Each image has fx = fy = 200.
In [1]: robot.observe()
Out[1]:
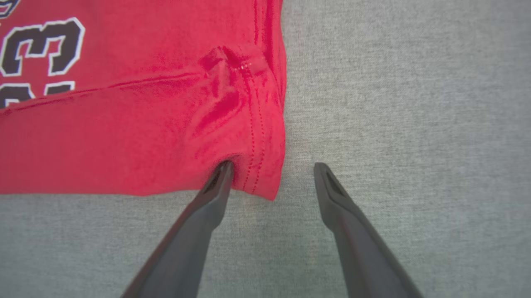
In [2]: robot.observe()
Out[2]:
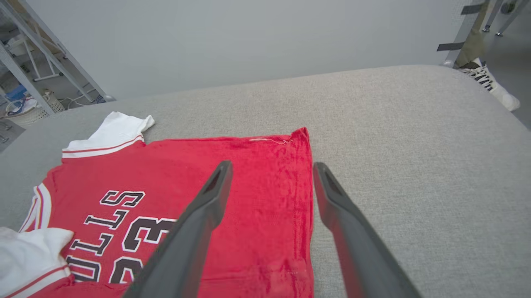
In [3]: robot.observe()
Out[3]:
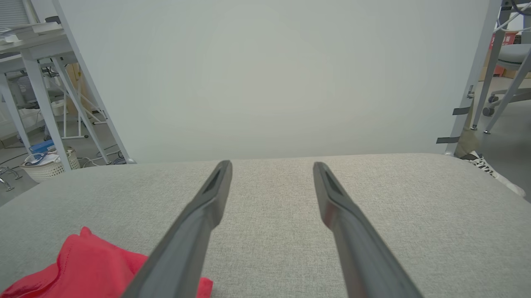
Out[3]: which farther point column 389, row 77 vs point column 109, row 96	point column 109, row 96
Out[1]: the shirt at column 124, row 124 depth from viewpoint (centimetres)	12
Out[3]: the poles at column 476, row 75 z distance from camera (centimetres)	52
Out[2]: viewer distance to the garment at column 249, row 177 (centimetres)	27
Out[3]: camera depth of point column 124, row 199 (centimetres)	39
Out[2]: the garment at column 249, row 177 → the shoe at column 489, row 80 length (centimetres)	84
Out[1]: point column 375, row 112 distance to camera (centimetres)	11
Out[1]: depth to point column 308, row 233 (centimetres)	11
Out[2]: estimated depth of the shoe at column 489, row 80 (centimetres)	60
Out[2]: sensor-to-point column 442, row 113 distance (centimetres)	29
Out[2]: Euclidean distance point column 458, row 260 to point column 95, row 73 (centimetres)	104
